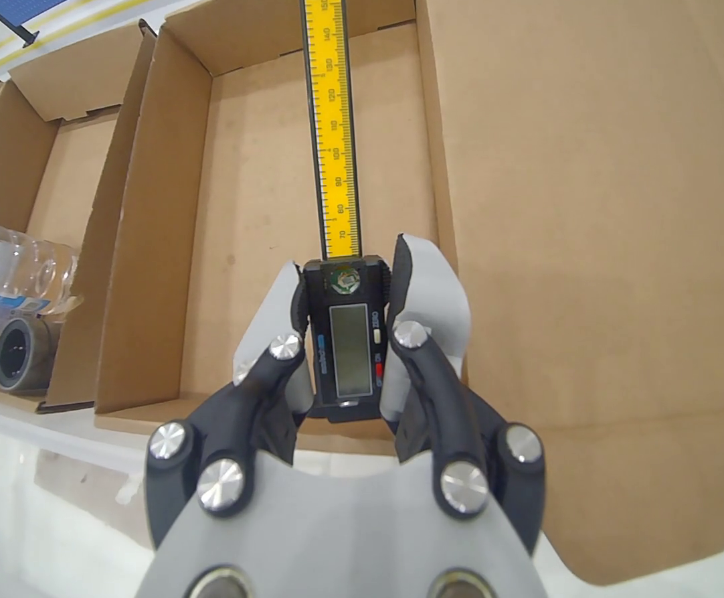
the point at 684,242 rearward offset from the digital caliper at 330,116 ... 54 mm
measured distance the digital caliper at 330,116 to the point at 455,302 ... 75 mm
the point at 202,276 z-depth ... 258 mm
